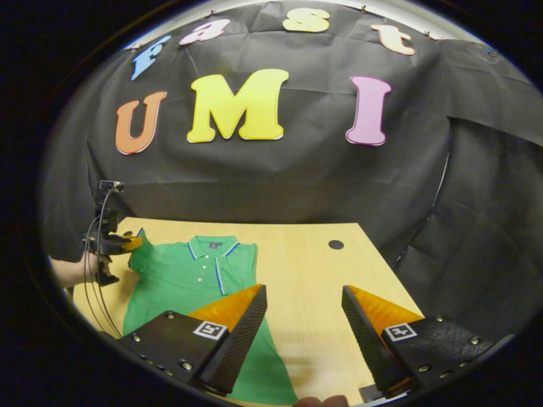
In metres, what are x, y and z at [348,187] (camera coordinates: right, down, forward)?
(0.283, -0.067, 0.622)

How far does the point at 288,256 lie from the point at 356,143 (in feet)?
1.584

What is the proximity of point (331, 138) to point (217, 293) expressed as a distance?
0.623 m

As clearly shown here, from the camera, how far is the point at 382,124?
495 mm

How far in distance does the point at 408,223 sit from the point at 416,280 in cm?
37.8

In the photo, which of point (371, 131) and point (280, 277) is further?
point (371, 131)

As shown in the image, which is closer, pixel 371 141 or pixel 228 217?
pixel 371 141

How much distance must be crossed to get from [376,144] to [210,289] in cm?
72.9

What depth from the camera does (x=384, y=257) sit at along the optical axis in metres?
0.767

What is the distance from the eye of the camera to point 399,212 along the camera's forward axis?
645mm

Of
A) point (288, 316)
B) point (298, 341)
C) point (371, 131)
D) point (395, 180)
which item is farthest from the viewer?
point (395, 180)

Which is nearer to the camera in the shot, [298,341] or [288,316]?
[298,341]

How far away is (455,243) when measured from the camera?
445 millimetres

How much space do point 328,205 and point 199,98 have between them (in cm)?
68.2

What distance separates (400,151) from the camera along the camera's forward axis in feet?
1.742

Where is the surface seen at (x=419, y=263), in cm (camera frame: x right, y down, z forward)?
(72.4, 34.9, 63.4)

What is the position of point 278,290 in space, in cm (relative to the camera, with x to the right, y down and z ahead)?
(0.7, 23.8, 39.1)

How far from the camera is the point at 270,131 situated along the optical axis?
562mm

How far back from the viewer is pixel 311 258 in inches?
19.73

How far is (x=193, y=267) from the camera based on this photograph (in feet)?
1.513

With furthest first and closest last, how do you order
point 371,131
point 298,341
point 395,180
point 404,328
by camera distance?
point 395,180 → point 371,131 → point 298,341 → point 404,328

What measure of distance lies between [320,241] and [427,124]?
69.8 cm

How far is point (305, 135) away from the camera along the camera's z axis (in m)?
0.555
